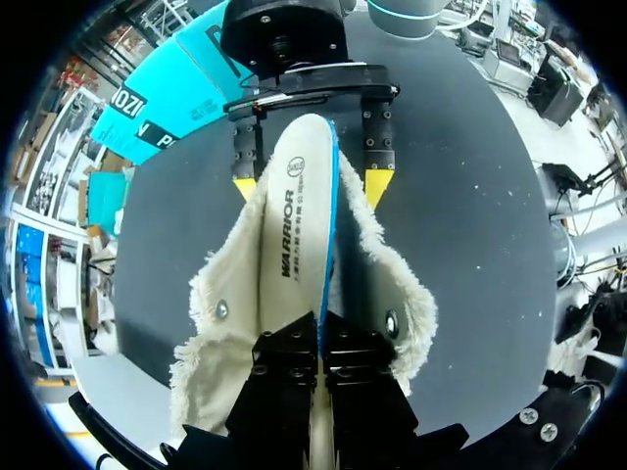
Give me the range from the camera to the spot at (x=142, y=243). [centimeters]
About 23.2 centimeters from the camera.
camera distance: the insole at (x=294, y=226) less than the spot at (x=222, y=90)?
yes
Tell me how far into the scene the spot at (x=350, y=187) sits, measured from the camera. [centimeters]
10.8 centimeters, roughly.
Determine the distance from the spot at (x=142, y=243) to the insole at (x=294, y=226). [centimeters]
I get 28.8 centimeters.
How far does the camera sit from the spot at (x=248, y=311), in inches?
I'd say 4.1 inches.
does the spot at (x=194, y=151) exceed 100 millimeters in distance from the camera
yes
